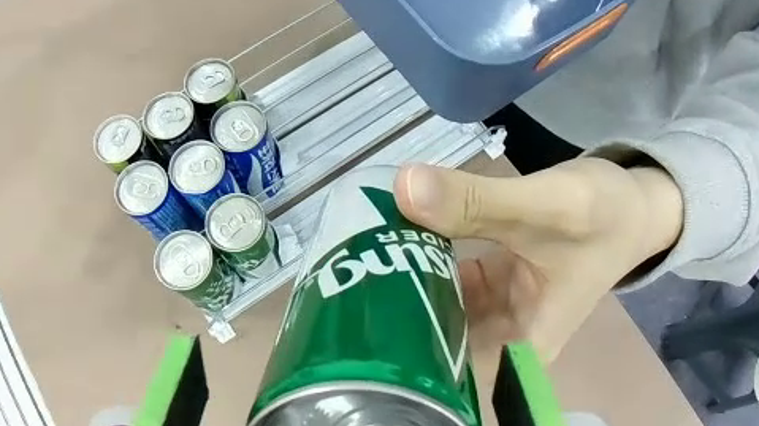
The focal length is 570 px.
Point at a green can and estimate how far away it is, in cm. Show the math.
Position in the image: (189, 268)
Edge pixels: (176, 290), (214, 252)
Apparent span = √((214 − 176)² + (290 − 252)²) = 54 px
Physical span ≈ 4.6 cm
Depth = focal length × physical span / apparent span = 570 × 4.6 / 54 = 48.6 cm
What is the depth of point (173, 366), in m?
0.12
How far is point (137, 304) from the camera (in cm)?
59.3
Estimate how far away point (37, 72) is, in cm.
70.6
